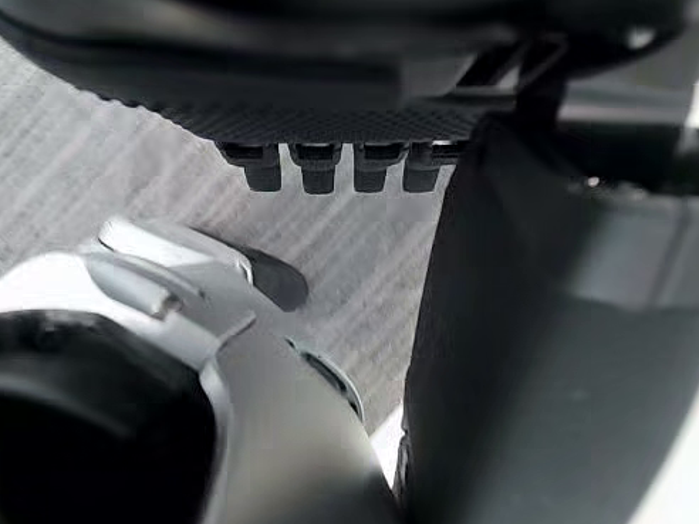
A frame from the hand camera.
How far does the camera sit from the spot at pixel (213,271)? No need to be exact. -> 15 cm
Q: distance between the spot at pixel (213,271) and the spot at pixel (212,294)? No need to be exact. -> 4 cm
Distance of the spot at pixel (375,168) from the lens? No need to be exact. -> 13 cm
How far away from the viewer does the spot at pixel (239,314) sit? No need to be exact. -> 11 cm
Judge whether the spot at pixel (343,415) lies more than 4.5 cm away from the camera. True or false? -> true
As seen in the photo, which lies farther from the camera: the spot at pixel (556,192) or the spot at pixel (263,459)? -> the spot at pixel (263,459)
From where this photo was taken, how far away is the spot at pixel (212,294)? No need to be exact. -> 12 cm
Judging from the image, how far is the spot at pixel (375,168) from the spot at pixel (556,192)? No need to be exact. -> 10 cm
